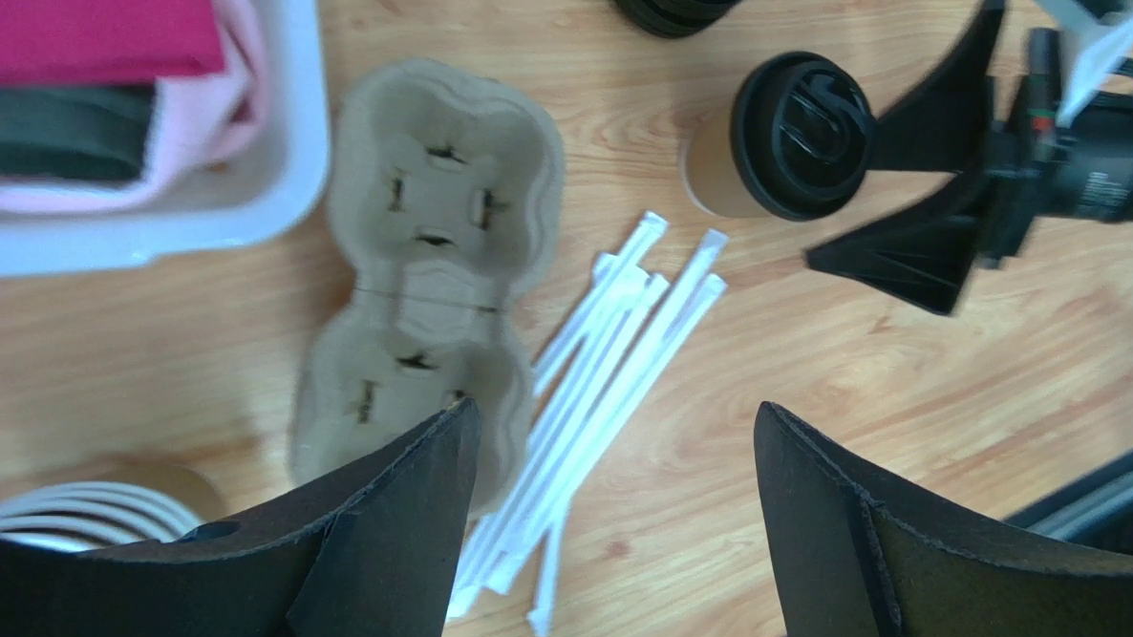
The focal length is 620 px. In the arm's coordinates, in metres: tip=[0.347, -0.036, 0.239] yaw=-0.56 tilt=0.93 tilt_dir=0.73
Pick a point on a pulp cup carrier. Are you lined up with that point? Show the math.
Pulp cup carrier: pixel (431, 265)
Going straight down, the gripper lands at: (500, 381)
Error right in the picture ≈ -0.034 m
Error up in the picture ≈ 0.054 m
Picture right, in the arm's axes = (cos(yaw), sin(yaw)) = (cos(-0.56), sin(-0.56)) = (0.847, -0.531)
Picture up, in the arm's axes = (-sin(yaw), cos(yaw)) = (0.531, 0.847)
Move = error right * picture right + error up * picture up = -0.034 * (0.847, -0.531) + 0.054 * (0.531, 0.847) = (0.000, 0.064) m
New position = tip + move = (0.347, -0.036) + (0.000, 0.064) = (0.347, 0.028) m
Length of the move = sqrt(0.000^2 + 0.064^2) = 0.064 m
Lined up (within 0.02 m)? 0.064 >= 0.02, so no
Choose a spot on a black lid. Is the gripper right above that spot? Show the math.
Black lid: pixel (799, 136)
Going straight down, the gripper lands at: (500, 381)
Error right in the picture ≈ 0.143 m
Error up in the picture ≈ 0.126 m
Picture right, in the arm's axes = (cos(yaw), sin(yaw)) = (cos(-0.56), sin(-0.56)) = (0.847, -0.531)
Picture up, in the arm's axes = (-sin(yaw), cos(yaw)) = (0.531, 0.847)
Move = error right * picture right + error up * picture up = 0.143 * (0.847, -0.531) + 0.126 * (0.531, 0.847) = (0.188, 0.031) m
New position = tip + move = (0.347, -0.036) + (0.188, 0.031) = (0.535, -0.005) m
Length of the move = sqrt(0.188^2 + 0.031^2) = 0.191 m
Lined up (within 0.02 m)? 0.191 >= 0.02, so no
